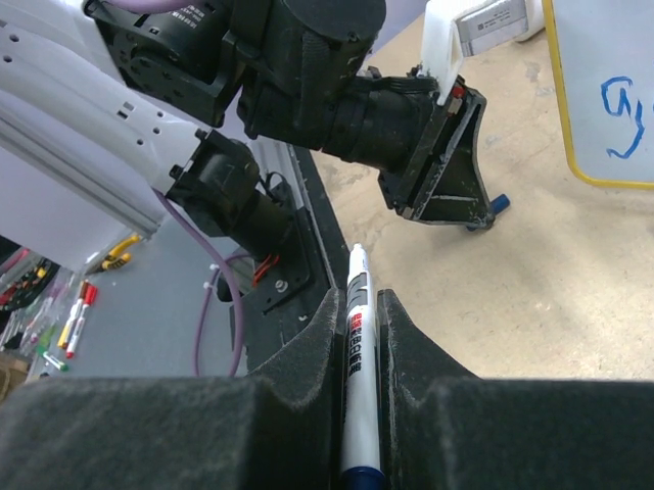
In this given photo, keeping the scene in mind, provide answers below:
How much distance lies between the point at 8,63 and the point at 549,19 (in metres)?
0.402

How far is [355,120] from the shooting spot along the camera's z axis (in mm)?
285

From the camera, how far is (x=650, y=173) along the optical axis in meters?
0.268

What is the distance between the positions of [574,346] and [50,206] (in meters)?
1.001

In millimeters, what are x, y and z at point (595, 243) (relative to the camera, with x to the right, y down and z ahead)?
(190, -1, 297)

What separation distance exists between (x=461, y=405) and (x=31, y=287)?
1369 millimetres

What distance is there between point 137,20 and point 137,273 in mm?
562

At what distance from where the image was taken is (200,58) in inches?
10.43

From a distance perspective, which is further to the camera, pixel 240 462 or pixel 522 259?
pixel 522 259

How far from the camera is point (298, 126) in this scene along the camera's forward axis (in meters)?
0.281

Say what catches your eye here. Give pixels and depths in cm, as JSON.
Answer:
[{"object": "red label", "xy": [356, 322], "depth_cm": 12.3}]

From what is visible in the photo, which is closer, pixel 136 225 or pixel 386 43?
pixel 386 43

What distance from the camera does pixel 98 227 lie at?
1003 mm

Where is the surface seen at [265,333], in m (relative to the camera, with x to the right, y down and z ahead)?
(-0.063, 0.091, 0.464)

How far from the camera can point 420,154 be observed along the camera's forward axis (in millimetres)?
292

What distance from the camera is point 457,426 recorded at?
3.3 centimetres

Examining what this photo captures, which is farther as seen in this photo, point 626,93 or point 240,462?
point 626,93

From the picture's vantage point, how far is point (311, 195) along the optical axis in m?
0.567
